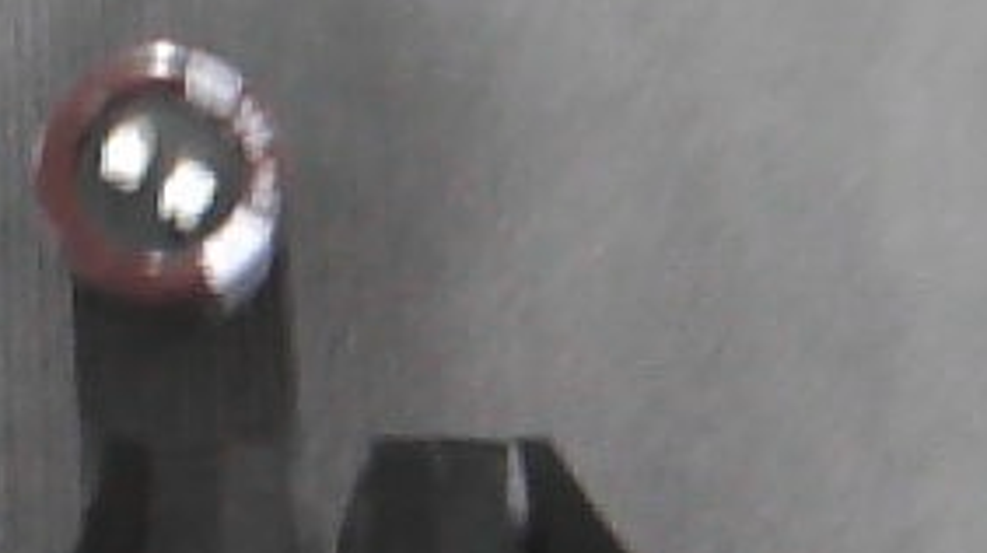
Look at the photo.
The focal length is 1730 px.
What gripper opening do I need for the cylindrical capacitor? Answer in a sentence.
That'd be about 2.9 centimeters.
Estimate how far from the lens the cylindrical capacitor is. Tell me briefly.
Somewhere near 20.7 centimeters.
